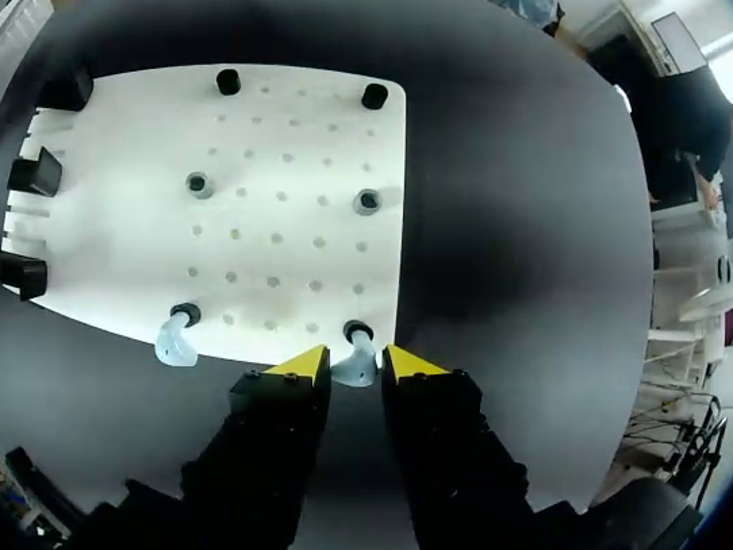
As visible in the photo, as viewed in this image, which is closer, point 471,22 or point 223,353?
point 223,353

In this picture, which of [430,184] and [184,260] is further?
[430,184]

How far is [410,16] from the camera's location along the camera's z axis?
15.2 cm

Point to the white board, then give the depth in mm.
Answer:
[275, 202], 127 mm

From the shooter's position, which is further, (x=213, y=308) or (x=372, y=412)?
(x=372, y=412)

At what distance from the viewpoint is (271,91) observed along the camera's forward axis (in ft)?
0.41

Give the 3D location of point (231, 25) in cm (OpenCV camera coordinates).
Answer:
(-9.4, -16.8, 12.2)

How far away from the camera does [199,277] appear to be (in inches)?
4.67

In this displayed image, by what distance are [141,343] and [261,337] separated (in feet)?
0.23

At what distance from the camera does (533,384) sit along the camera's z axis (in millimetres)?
171

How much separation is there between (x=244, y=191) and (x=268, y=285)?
0.05 meters

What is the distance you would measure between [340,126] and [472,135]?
8.7 centimetres

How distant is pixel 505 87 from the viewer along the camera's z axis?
0.17 meters

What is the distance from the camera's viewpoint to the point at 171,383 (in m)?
0.12

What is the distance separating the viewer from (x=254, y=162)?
12.5 centimetres

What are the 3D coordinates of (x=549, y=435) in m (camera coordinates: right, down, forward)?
(0.155, 0.143, 0.180)

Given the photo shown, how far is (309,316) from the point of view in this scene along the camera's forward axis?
0.13 meters

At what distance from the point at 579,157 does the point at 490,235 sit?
0.473 ft
